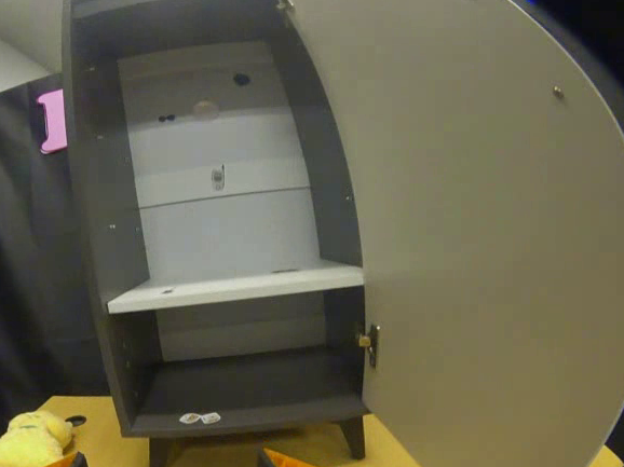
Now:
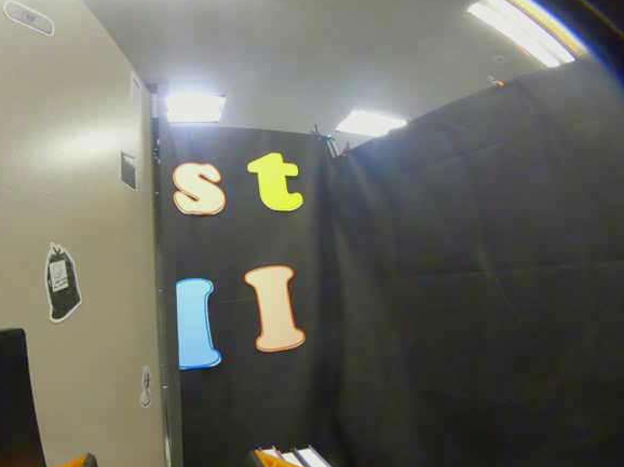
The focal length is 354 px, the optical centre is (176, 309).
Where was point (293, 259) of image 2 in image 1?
hidden
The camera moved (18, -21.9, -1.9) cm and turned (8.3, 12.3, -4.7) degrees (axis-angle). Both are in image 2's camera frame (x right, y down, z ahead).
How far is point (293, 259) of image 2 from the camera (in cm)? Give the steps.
Same point in image 1: hidden, so can't triangulate
Depth by eye ≈ 115.7 cm
